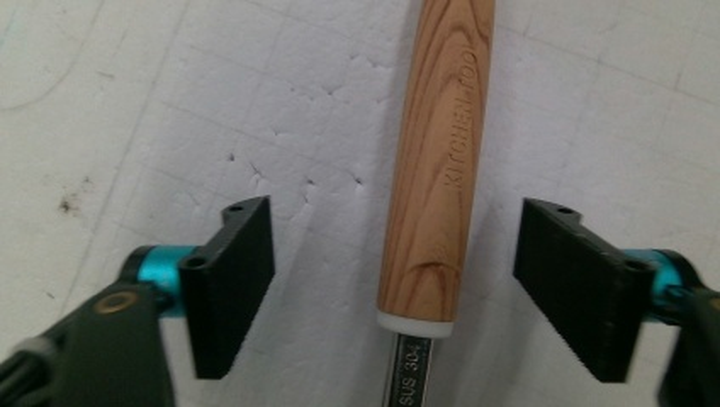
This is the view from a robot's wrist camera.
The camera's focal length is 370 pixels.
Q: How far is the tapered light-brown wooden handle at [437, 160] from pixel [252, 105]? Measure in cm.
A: 6.0 centimetres
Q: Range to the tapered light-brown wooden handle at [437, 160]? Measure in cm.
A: 8.9 centimetres
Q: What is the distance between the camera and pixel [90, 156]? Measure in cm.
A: 11.2 centimetres
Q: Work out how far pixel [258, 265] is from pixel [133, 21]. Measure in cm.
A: 9.0 centimetres
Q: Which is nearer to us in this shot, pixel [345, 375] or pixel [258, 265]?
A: Pixel [258, 265]
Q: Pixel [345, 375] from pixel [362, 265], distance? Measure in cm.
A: 3.3 centimetres
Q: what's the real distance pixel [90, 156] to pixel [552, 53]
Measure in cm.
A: 14.5 centimetres
